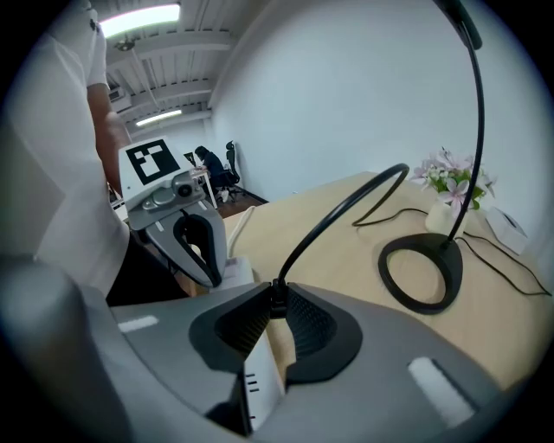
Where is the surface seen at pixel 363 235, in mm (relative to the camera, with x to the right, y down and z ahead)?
(176, 35, 237)

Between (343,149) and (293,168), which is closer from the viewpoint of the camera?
(343,149)

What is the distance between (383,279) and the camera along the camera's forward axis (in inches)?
5.76

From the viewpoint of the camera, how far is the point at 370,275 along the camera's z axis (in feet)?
0.53

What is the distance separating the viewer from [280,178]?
1.56m

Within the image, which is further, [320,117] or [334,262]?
[320,117]

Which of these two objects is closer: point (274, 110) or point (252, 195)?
point (274, 110)

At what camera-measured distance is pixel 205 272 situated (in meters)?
0.13

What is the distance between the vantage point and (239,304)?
0.07 meters

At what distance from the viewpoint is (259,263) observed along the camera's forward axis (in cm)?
21.6

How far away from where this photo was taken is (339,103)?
0.65 m

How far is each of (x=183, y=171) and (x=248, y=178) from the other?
240.2 cm

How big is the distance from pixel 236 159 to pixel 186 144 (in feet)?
9.21

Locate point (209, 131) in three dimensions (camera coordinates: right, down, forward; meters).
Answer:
(-2.351, -3.026, 3.740)

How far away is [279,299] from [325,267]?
0.379 feet

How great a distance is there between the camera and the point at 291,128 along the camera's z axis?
1105 mm

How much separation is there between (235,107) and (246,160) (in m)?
0.99

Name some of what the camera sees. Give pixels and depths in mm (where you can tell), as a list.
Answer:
- strip (254, 381)
- table (346, 259): 197 mm
- plug (277, 292): 103 mm
- cord (334, 213)
